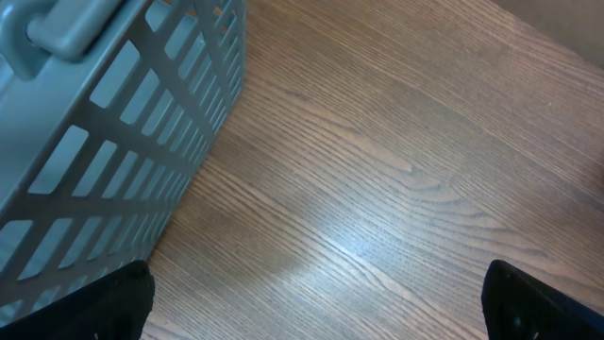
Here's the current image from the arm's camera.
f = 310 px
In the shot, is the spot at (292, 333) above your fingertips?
No.

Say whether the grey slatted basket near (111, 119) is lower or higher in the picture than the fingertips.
Higher.

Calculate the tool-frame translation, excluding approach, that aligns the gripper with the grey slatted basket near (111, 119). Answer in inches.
Left: 2.8 in, then up: 1.5 in.

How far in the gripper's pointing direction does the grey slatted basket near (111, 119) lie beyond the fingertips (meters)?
Approximately 0.040 m.

